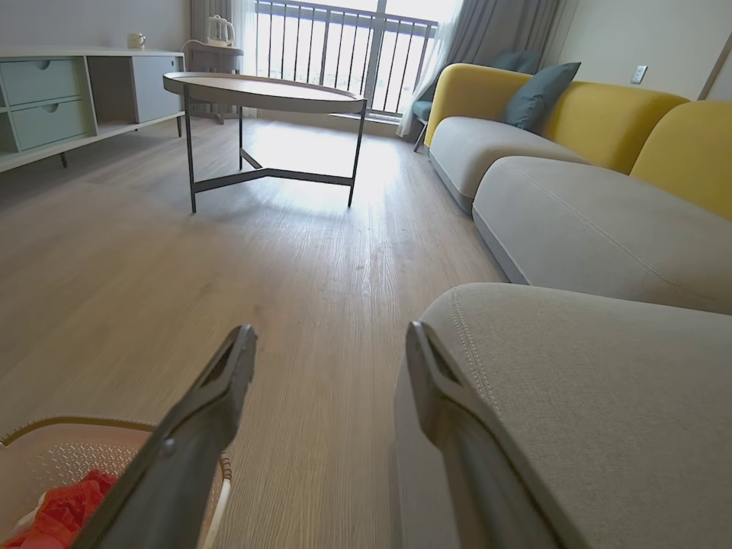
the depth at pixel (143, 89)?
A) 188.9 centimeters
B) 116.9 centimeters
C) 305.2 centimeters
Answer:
A
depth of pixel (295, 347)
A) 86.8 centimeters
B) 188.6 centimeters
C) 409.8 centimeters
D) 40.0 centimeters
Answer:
A
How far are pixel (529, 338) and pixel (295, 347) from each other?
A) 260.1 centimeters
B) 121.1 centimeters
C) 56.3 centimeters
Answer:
C
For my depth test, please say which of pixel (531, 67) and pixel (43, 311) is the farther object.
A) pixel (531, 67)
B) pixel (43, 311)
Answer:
A
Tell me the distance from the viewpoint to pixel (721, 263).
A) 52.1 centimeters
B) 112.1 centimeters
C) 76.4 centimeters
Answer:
C
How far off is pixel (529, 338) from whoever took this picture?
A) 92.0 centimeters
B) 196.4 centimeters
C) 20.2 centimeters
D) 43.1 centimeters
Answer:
D
